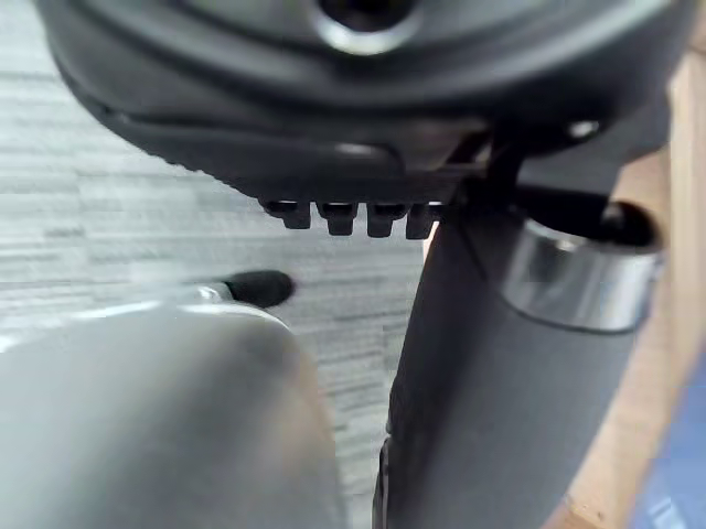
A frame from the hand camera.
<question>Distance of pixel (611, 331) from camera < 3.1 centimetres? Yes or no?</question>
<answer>No</answer>
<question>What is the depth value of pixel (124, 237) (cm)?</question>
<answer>About 51.1 centimetres.</answer>
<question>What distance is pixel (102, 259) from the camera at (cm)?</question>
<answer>Looks like 50.2 centimetres.</answer>
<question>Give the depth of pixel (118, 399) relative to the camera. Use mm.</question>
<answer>Somewhere near 98 millimetres.</answer>
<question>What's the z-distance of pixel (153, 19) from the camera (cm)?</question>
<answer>Depth: 3.7 centimetres.</answer>
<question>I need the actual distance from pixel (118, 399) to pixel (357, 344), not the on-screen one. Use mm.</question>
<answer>Estimated: 577 millimetres.</answer>
